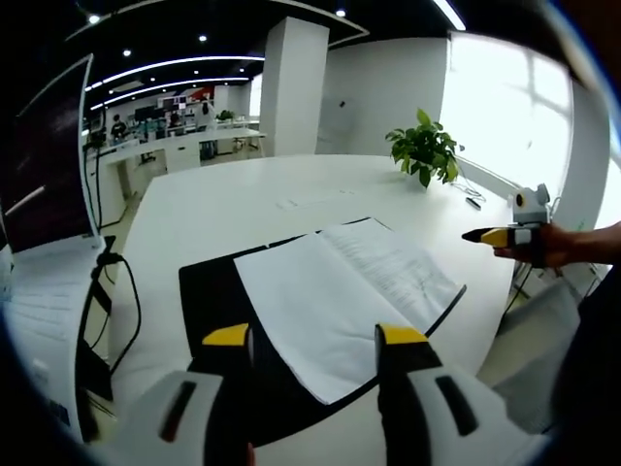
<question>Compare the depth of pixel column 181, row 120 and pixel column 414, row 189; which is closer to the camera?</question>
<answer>Pixel column 414, row 189.</answer>
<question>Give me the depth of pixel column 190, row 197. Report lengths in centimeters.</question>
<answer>58.1 centimeters.</answer>
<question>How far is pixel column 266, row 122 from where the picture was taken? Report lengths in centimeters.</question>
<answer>267.1 centimeters.</answer>
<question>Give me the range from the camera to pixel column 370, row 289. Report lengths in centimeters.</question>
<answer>32.3 centimeters.</answer>
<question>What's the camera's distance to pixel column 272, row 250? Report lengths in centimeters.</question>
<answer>39.4 centimeters.</answer>
